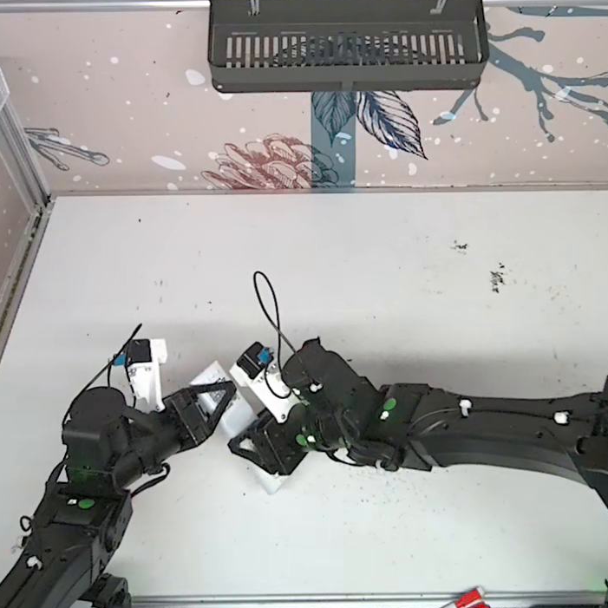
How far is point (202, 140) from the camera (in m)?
1.22
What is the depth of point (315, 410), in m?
0.68
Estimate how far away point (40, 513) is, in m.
0.62
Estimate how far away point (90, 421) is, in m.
0.65
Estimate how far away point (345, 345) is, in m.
1.02
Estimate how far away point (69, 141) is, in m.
1.21
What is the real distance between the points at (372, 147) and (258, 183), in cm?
24.3
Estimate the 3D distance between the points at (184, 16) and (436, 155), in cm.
54.1
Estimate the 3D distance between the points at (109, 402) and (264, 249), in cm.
54.1
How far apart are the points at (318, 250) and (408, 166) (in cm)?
26.4
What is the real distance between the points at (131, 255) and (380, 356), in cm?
50.0
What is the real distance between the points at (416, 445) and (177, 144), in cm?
79.4
